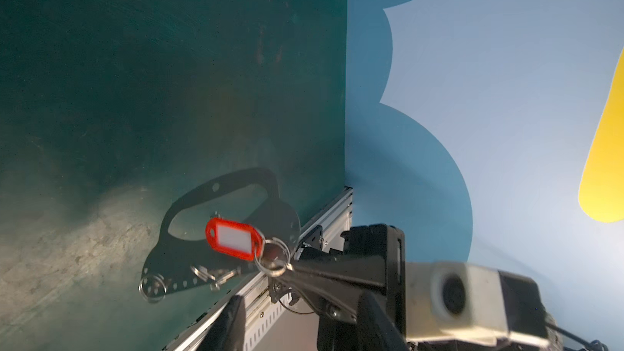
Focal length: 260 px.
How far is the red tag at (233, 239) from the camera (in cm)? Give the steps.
Real size ~ 2.1 cm
Opposite edges: (228, 255), (239, 222)
Apparent size = sqrt((239 - 228)**2 + (255 - 222)**2) = 35 px
Distance = focal length * real size / apparent size = 260 * 2.1 / 35 = 15.6 cm
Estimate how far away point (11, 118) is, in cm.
18.5
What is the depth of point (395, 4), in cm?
60.9
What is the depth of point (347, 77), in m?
0.71
